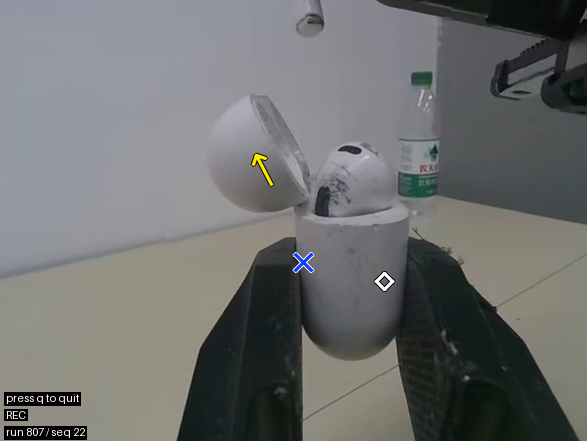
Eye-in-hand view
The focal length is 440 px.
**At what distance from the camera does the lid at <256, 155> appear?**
Approximately 74 mm.

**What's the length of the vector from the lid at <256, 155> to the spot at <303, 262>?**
21 mm

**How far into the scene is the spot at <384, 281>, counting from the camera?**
About 76 mm.

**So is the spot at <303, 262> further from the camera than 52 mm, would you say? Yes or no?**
yes

